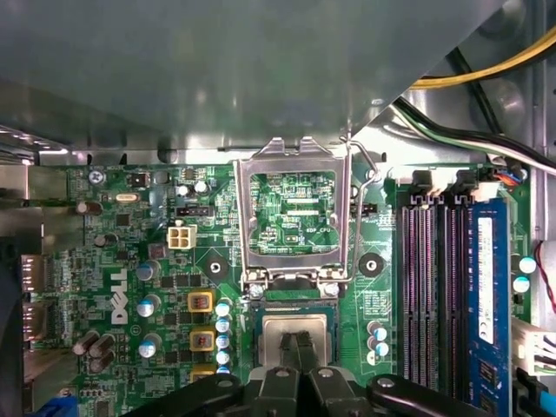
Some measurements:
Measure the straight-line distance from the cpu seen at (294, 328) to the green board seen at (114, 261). 9.3 cm
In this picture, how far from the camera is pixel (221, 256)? 16.7 cm
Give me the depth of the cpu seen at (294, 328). 16.1 cm
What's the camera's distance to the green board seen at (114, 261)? 16.6 cm
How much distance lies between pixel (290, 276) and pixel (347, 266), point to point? 3.0 cm
